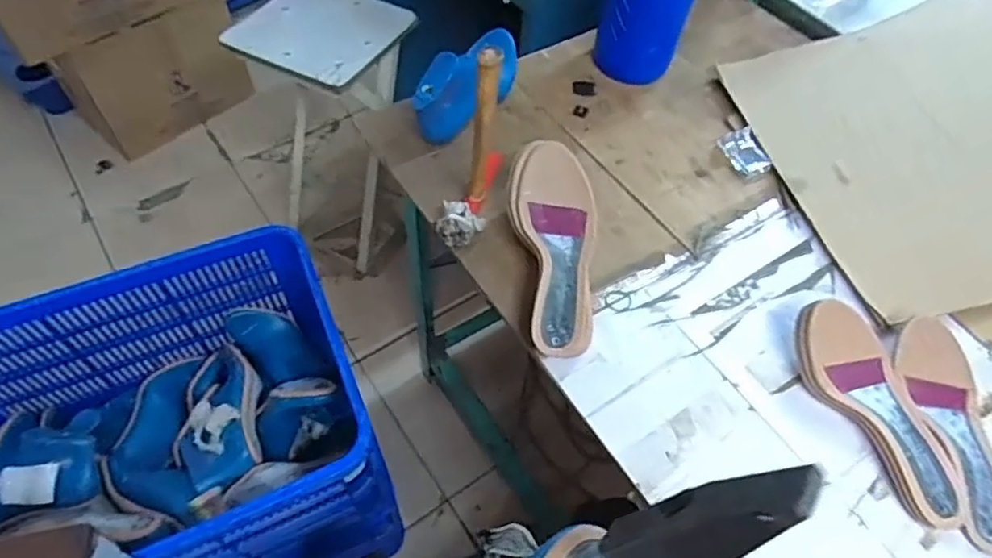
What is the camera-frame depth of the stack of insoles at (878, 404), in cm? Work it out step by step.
Edge pixels: (806, 305), (946, 529)
True size parallel to the image plane ~ 26.8 cm
Apparent size = sqrt((946 - 806)**2 + (529 - 305)**2) = 264 px
Focal length ~ 620 px
Depth = focal length * true size / apparent size = 620 * 26.8 / 264 = 62.9 cm
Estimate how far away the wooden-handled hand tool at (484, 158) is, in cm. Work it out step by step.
Edge pixels: (503, 55), (452, 249)
True size parallel to the image plane ~ 22.9 cm
Apparent size = sqrt((503 - 452)**2 + (249 - 55)**2) = 201 px
Depth = focal length * true size / apparent size = 620 * 22.9 / 201 = 70.6 cm
